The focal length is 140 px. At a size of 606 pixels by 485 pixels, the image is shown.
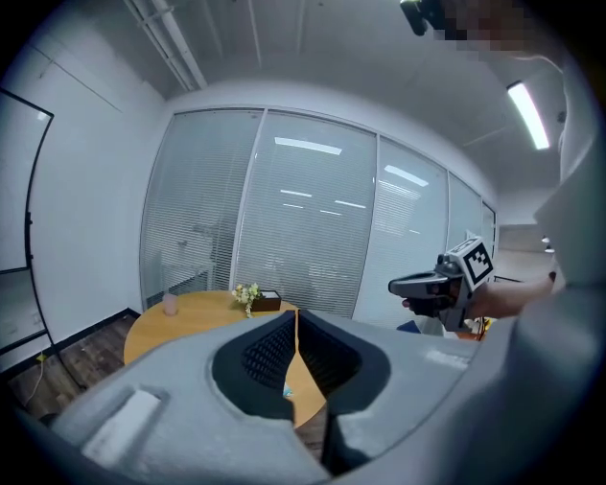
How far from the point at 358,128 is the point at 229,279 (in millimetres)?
1941

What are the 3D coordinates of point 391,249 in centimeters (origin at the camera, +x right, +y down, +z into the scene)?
(86.8, 7.2, 129.8)

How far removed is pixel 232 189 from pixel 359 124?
1.434 m

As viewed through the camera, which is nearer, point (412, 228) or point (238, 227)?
point (238, 227)

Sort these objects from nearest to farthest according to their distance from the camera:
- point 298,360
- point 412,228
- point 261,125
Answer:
point 298,360 → point 261,125 → point 412,228

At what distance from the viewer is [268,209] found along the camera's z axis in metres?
1.175

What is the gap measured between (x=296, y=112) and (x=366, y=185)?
100.3 centimetres

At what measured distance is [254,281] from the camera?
118.5 cm

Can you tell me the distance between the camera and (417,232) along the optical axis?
1.334m

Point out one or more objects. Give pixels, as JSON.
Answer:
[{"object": "window blinds", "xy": [282, 217]}]

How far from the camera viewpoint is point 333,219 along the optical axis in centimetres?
123.5

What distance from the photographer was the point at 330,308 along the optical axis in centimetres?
126.2

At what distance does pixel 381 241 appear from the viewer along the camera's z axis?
1.284 m

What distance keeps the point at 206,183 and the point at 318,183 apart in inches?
39.99

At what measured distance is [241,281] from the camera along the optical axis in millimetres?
1172

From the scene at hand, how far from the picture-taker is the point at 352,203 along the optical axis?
1249 millimetres

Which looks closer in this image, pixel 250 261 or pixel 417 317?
pixel 250 261

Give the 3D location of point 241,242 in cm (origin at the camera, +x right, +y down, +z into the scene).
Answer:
(-52.0, -0.3, 116.1)
